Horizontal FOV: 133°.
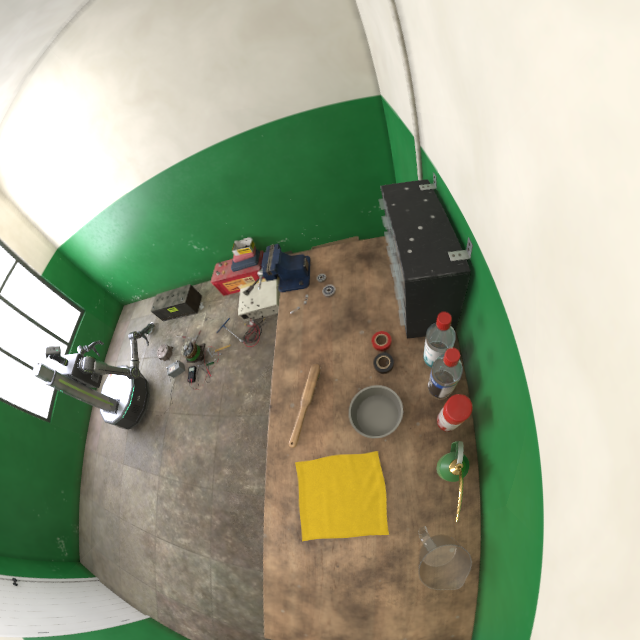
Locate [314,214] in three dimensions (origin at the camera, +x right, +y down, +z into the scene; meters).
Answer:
(-0.042, -0.803, 1.989)

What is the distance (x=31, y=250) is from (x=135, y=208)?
155.9cm

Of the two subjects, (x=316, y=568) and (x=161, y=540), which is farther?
(x=161, y=540)

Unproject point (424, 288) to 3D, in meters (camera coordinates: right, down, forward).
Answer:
(0.246, -0.074, 0.613)

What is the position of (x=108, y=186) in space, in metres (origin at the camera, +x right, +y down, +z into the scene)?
(-1.708, -1.078, 1.572)

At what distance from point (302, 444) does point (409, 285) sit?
54.1 cm

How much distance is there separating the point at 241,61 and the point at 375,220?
1.491 metres

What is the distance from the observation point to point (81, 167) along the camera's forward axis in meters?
1.353

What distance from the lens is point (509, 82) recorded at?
0.616 ft

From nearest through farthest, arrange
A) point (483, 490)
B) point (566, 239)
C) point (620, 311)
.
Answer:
1. point (620, 311)
2. point (566, 239)
3. point (483, 490)

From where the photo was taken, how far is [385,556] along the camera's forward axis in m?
0.526

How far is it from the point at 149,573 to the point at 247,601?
38.65 inches

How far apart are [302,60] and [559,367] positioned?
1686mm

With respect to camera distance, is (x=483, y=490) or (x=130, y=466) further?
(x=130, y=466)

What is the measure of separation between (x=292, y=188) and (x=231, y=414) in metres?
1.676

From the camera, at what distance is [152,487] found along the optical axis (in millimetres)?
1678

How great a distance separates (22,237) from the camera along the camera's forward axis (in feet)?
5.142

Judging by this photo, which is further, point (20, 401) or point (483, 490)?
point (20, 401)

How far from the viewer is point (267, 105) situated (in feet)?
4.088

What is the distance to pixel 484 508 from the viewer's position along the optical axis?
50.1cm

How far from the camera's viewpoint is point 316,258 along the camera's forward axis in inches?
44.38

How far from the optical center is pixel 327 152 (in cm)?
153.8

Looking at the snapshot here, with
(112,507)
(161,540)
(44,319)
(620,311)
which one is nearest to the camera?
(620,311)
